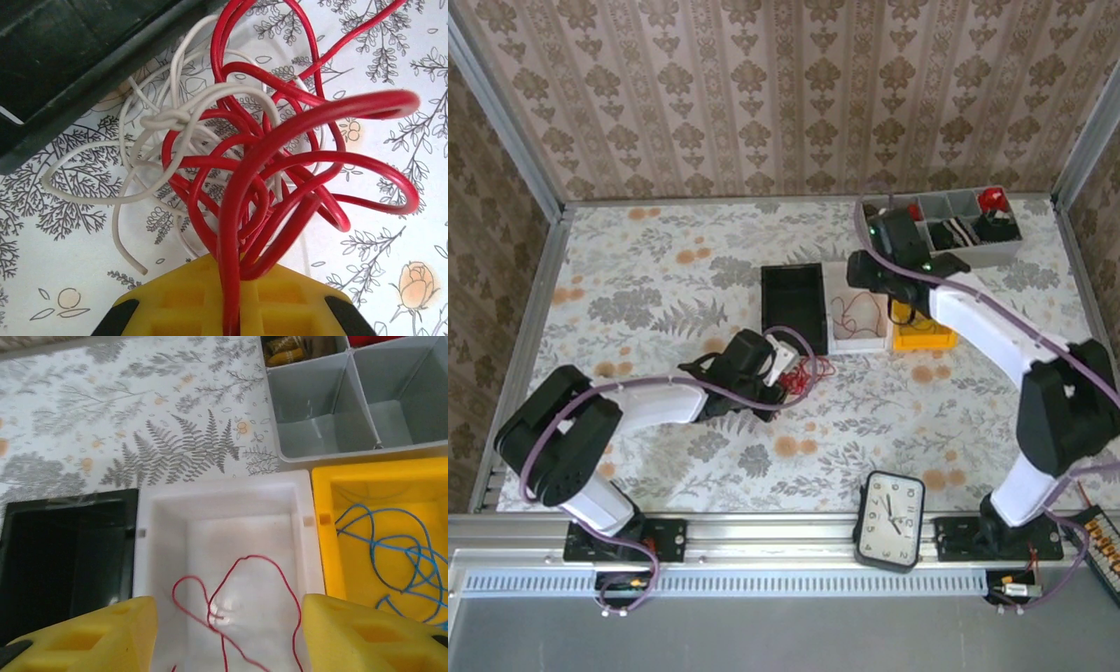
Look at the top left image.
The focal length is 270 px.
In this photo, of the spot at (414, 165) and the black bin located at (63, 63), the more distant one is the spot at (414, 165).
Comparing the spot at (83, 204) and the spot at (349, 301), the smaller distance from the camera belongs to the spot at (349, 301).
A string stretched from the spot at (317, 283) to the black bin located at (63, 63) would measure 8.8 cm.
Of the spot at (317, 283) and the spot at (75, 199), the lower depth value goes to the spot at (317, 283).
